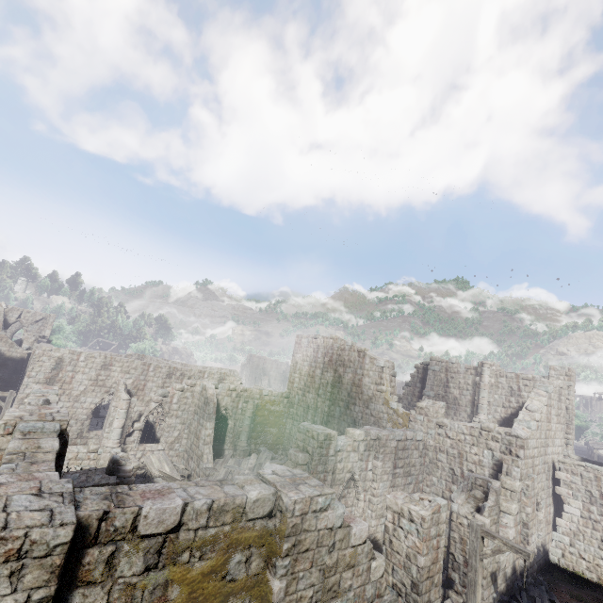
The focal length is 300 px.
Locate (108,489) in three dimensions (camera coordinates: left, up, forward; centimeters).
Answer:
(307, -300, 480)

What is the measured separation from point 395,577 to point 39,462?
387 inches

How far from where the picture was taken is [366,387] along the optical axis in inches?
942

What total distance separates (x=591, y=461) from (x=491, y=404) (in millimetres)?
6504

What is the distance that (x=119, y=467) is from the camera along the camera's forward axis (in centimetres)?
1603

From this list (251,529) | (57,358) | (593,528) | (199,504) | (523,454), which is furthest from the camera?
(57,358)

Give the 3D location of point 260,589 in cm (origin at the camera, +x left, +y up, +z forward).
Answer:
(76, -532, 557)

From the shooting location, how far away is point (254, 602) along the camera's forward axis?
549 centimetres

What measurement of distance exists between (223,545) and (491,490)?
467 inches

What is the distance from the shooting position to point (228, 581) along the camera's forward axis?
207 inches

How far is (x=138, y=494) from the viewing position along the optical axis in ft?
15.9

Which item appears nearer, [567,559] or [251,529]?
[251,529]

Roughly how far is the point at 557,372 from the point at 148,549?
27777 millimetres

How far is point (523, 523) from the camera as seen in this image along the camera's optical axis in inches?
571

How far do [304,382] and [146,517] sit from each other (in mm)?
25726

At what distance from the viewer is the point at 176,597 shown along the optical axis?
4695 mm

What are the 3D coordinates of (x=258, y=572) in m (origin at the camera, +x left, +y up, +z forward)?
(0.79, -5.00, 5.57)

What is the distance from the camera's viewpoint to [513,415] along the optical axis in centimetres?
2392

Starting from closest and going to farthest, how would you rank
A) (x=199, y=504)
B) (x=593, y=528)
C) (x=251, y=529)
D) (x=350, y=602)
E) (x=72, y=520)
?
(x=72, y=520) → (x=199, y=504) → (x=251, y=529) → (x=350, y=602) → (x=593, y=528)

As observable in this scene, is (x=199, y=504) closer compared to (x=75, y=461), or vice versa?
(x=199, y=504)

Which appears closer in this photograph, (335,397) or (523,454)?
(523,454)

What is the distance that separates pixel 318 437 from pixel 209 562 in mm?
8311

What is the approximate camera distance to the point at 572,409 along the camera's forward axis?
2155 centimetres
